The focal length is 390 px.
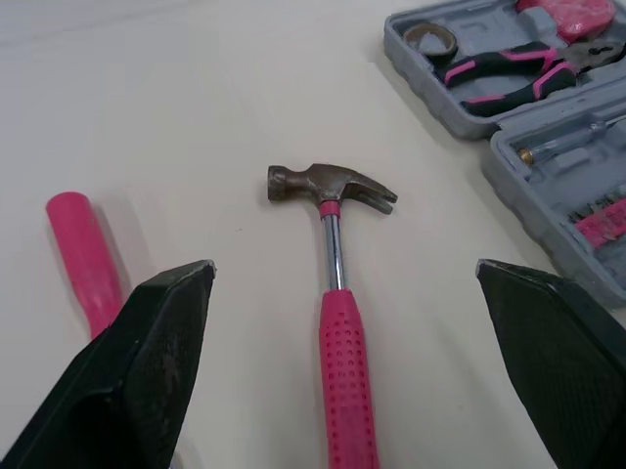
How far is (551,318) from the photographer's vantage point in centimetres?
7.1

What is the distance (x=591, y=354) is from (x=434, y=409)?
0.427 ft

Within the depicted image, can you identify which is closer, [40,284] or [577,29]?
[40,284]

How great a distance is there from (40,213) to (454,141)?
24.5 cm

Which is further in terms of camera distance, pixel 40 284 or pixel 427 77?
pixel 427 77

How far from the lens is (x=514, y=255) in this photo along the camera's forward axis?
0.212 meters

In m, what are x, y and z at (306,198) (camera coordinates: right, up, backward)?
(-0.003, 0.022, -0.221)

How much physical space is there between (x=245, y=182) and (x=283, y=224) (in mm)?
35

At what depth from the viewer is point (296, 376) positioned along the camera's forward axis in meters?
0.178

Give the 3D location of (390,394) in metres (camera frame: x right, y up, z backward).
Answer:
(0.036, -0.073, -0.178)

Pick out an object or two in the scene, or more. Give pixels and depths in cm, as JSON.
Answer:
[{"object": "brownish tape roll", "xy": [427, 38], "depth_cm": 28.3}]

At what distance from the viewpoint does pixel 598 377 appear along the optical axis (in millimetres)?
60

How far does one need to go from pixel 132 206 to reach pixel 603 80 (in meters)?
0.318

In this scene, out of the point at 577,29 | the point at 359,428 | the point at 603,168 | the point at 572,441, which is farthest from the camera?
the point at 577,29

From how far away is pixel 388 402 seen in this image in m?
0.177

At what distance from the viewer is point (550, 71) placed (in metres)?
0.260

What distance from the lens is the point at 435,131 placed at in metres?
0.250

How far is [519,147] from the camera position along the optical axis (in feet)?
0.753
